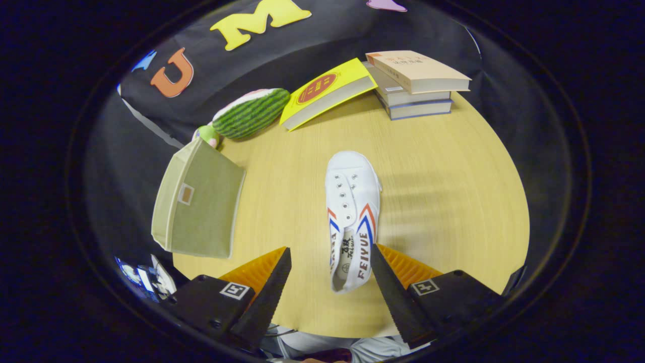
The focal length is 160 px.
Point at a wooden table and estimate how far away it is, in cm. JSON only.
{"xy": [453, 201], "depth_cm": 20.9}
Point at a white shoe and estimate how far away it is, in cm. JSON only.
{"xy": [351, 217], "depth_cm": 21.0}
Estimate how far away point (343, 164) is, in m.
0.255
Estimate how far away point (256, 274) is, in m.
0.089
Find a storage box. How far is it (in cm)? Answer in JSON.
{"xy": [199, 206], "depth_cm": 25.7}
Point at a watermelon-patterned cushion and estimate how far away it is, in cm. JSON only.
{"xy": [251, 113], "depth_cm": 39.5}
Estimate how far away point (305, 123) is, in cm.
43.1
